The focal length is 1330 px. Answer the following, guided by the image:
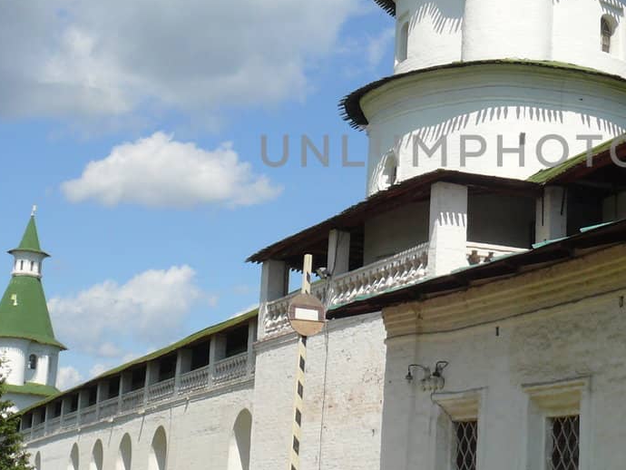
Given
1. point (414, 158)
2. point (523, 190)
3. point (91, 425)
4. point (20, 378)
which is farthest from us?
point (20, 378)

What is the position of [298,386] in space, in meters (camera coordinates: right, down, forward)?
(-0.10, 1.20, 10.84)

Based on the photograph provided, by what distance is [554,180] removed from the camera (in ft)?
70.1

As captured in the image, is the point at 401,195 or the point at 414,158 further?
the point at 414,158

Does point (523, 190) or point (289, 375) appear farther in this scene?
point (289, 375)

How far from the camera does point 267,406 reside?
98.4 ft

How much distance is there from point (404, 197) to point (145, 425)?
24.7 metres

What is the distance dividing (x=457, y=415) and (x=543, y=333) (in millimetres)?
2008

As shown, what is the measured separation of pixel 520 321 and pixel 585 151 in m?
11.2

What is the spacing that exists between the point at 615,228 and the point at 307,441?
15.5 meters

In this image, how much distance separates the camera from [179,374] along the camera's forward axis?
4218 cm

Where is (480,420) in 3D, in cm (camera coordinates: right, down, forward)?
(180, 199, 1432)

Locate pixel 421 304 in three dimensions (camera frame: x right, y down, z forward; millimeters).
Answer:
(1275, 815, 15679)

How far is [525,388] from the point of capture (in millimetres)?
13553

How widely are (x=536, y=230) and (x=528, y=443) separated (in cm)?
1003

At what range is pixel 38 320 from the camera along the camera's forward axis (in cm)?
8287

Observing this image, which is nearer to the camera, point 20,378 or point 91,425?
point 91,425

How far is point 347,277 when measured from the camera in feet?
80.6

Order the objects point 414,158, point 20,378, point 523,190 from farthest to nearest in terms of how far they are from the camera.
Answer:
point 20,378, point 414,158, point 523,190

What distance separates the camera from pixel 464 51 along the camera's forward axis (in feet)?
94.0

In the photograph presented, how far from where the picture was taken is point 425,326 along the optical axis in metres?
15.7

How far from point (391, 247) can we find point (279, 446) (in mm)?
5923

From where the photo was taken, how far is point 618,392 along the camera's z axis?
12.2m
